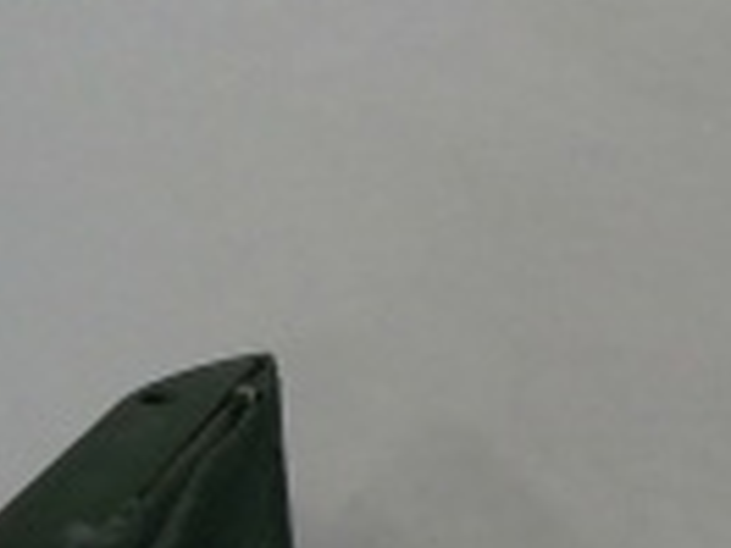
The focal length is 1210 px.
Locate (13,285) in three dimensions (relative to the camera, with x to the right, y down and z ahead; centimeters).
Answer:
(-3.4, 0.1, 13.1)

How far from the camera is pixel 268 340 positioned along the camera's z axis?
0.396 ft

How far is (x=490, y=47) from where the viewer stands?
0.137m

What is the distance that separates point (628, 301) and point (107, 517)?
0.196 ft

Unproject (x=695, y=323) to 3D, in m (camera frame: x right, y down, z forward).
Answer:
(0.032, 0.005, 0.112)

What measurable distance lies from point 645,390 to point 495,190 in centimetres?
2.8

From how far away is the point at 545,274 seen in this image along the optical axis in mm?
119

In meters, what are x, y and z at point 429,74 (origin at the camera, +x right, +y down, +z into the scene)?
(0.008, -0.022, 0.137)

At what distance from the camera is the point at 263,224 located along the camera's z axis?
0.129 m

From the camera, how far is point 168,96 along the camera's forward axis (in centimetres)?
14.2

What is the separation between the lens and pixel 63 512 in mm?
74

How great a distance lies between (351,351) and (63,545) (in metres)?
0.052

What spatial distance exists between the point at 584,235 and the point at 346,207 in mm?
25

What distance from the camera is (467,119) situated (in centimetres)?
13.2

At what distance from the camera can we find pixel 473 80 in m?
0.135

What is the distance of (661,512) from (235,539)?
40 millimetres

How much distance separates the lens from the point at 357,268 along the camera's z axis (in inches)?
4.87
